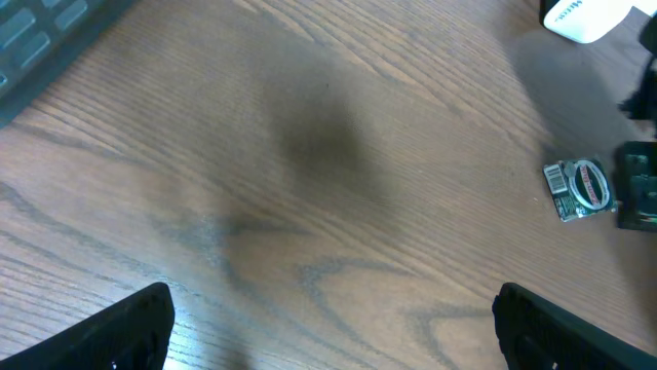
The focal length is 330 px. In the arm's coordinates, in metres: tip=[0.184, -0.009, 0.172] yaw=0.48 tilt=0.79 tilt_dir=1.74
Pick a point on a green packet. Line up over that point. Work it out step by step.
Green packet: at (578, 183)
Going straight down, the gripper lands at: (261, 289)
Gap right in the image ≈ 0.336 m
Gap up in the image ≈ 0.113 m
Image right, in the arm's axes = (cos(yaw), sin(yaw)) = (cos(0.48), sin(0.48)) = (0.887, 0.462)
Image up, in the arm's axes = (-sin(yaw), cos(yaw)) = (-0.462, 0.887)
Move = gap right · image right + gap up · image up = 0.336 · (0.887, 0.462) + 0.113 · (-0.462, 0.887) = (0.246, 0.255) m
Goal = tip + move = (0.184, -0.009) + (0.246, 0.255) = (0.430, 0.246) m
Length of the move = √(0.246² + 0.255²) = 0.354 m
Lined up before the move (within 0.02 m)? 0.354 ≥ 0.02, so no
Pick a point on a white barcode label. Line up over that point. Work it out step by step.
White barcode label: at (552, 171)
Going straight down, the gripper lands at: (261, 289)
Gap right in the image ≈ 0.315 m
Gap up in the image ≈ 0.128 m
Image right, in the arm's axes = (cos(yaw), sin(yaw)) = (cos(0.48), sin(0.48)) = (0.887, 0.462)
Image up, in the arm's axes = (-sin(yaw), cos(yaw)) = (-0.462, 0.887)
Move = gap right · image right + gap up · image up = 0.315 · (0.887, 0.462) + 0.128 · (-0.462, 0.887) = (0.220, 0.259) m
Goal = tip + move = (0.184, -0.009) + (0.220, 0.259) = (0.404, 0.250) m
Length of the move = √(0.220² + 0.259²) = 0.340 m
Lined up before the move (within 0.02 m)? 0.340 ≥ 0.02, so no
